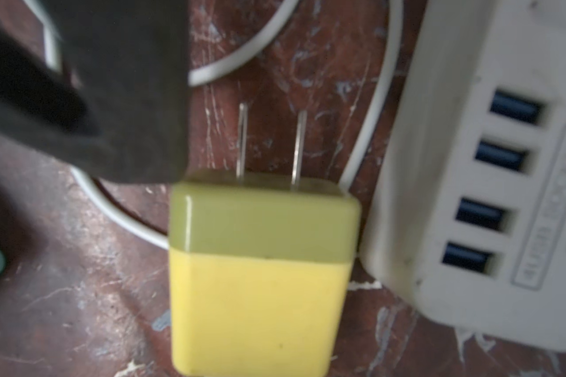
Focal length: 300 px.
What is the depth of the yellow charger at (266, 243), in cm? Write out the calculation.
Actual span ≈ 4.0 cm
Opposite edges: (168, 238), (355, 248)
Span in pixels = √((355 - 168)² + (248 - 238)²) = 187 px
Distance = focal length × actual span / span in pixels = 300 × 4.0 / 187 = 6.4 cm
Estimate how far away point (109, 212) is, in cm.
8.9
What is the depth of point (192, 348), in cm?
6.9
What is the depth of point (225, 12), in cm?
8.5
